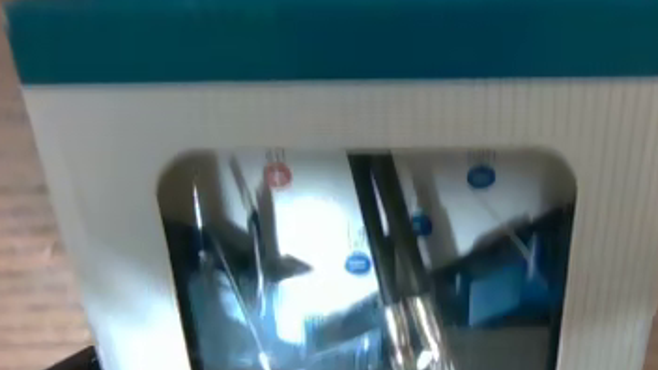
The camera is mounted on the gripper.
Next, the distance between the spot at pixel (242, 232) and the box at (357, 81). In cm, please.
2.7cm
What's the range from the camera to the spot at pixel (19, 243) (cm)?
10.5cm
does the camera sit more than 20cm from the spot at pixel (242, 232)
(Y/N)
N
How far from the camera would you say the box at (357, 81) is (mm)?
65mm
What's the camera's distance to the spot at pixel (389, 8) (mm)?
63mm
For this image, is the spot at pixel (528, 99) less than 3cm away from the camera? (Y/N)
N
